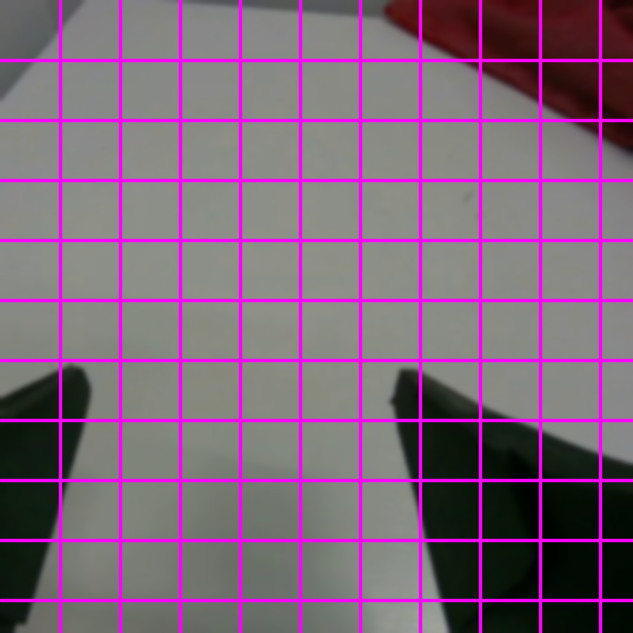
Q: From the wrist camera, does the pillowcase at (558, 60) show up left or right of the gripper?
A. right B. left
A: A
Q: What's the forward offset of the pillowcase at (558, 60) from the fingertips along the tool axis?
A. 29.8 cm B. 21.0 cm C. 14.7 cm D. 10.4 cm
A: A
